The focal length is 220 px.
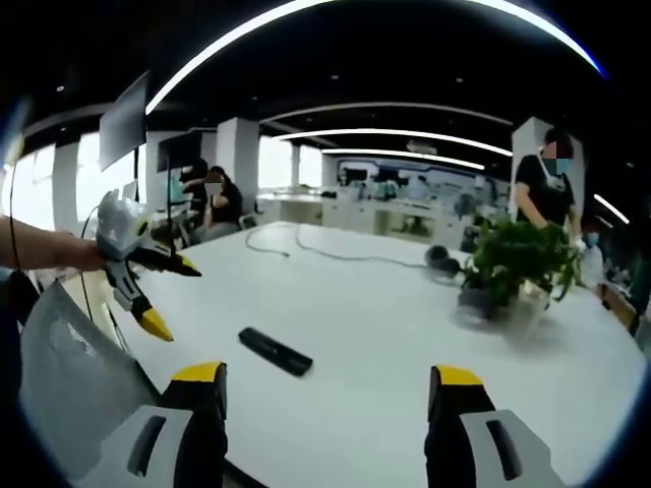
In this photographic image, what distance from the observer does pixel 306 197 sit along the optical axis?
325.1cm

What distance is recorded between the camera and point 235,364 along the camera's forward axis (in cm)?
30.4

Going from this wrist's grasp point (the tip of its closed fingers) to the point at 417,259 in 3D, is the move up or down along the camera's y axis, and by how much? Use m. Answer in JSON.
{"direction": "up", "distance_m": 0.056}

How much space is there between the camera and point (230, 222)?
6.710 ft

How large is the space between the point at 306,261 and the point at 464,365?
22.90 inches

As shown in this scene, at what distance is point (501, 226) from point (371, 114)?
3.860 m

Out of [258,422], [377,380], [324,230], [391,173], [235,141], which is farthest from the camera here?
[391,173]

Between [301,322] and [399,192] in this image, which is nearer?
[301,322]

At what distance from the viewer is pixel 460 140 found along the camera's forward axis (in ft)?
10.207

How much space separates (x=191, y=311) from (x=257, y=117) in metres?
3.949

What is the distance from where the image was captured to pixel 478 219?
2239mm

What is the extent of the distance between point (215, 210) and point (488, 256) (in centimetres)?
226.5

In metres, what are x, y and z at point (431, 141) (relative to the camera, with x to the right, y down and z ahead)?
(2.275, -2.553, 3.714)

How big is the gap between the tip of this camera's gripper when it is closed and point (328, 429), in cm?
18.2

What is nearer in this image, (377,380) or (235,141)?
(377,380)

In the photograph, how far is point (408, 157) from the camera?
4073 mm

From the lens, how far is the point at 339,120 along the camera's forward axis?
3.650 metres

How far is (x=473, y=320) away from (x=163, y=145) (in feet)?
7.482

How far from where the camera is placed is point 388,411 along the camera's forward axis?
0.235 m

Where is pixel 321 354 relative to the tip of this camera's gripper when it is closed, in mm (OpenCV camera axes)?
(-19, 109, 220)

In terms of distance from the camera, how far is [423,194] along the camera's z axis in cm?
353.9

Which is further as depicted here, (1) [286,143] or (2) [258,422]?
(1) [286,143]

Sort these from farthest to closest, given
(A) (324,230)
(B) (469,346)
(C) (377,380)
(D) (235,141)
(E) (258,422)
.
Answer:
(D) (235,141) → (A) (324,230) → (B) (469,346) → (C) (377,380) → (E) (258,422)

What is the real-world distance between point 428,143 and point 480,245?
4457 millimetres

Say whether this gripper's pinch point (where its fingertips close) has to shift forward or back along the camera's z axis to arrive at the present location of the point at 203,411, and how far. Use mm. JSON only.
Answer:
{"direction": "back", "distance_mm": 71}

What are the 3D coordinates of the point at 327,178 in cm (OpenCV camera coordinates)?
(1.7, -188.1, 470.2)

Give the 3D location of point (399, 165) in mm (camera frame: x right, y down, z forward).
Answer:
(1579, -2054, 4138)
